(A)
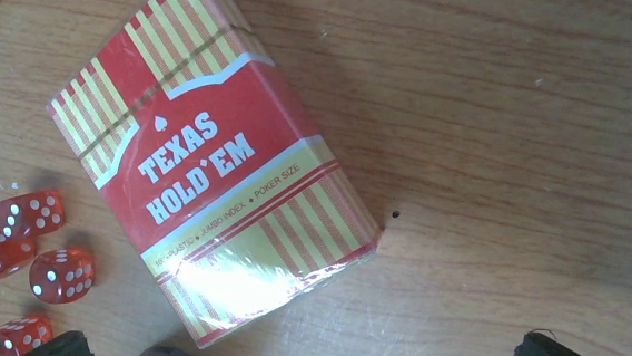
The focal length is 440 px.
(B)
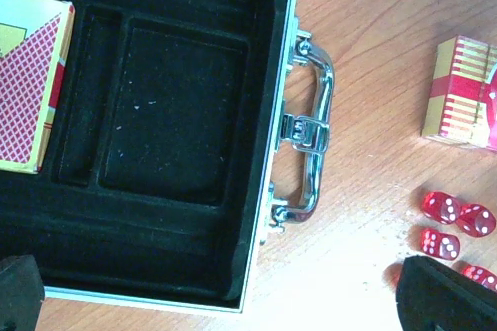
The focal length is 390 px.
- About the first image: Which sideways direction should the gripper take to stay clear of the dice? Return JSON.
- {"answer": "right"}
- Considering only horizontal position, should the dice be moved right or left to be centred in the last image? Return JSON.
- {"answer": "left"}
